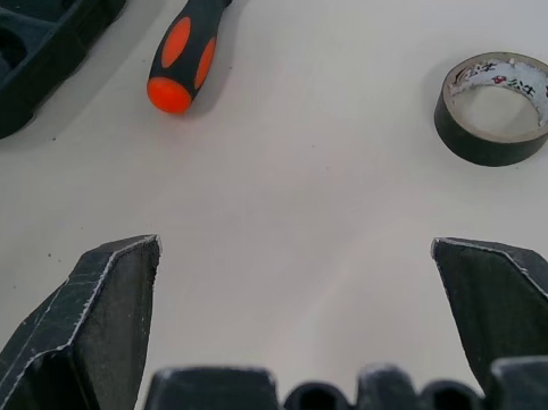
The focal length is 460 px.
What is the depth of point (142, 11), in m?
0.273
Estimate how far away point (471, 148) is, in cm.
20.7
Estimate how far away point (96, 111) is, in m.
0.246
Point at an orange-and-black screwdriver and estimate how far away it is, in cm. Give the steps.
Pixel: (184, 57)
Edge pixels: (168, 28), (214, 46)
Apparent span = √((214 - 168)² + (46 - 28)²) = 49 px
Real span ≈ 2.4 cm
Distance from the camera = focal length · real span / apparent span = 460 · 2.4 / 49 = 22.5 cm
